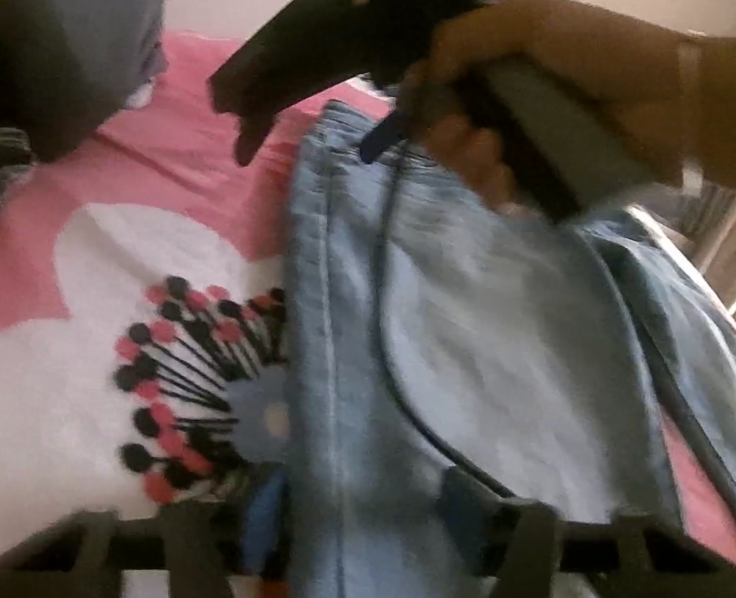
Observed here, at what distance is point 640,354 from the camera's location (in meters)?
0.256

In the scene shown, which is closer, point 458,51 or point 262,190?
point 458,51

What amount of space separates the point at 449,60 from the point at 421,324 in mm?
118

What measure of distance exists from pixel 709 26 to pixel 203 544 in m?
1.783

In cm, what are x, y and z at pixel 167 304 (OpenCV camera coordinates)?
(-8.1, 0.1, 19.9)

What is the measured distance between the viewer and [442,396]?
0.206 m

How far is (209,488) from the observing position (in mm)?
144

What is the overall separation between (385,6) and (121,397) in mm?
183

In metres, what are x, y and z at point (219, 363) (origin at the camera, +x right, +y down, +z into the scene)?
(-0.055, 0.023, 0.186)

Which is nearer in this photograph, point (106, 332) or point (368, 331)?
point (106, 332)

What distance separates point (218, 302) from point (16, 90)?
0.615 ft

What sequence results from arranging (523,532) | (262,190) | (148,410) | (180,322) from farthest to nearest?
(262,190) → (180,322) → (148,410) → (523,532)

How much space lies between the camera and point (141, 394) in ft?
0.530

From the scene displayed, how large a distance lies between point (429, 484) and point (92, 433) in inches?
4.48

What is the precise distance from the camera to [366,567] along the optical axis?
0.450 ft

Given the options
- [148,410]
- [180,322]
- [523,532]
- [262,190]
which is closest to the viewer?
[523,532]

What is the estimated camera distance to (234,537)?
0.087m

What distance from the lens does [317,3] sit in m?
0.210

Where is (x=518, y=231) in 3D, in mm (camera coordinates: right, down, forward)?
(102, -47, 342)

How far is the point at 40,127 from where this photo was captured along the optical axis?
0.818 ft

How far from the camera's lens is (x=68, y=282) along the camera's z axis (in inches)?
7.40

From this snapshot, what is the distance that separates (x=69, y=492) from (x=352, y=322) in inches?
5.17

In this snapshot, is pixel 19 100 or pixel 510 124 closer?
pixel 510 124
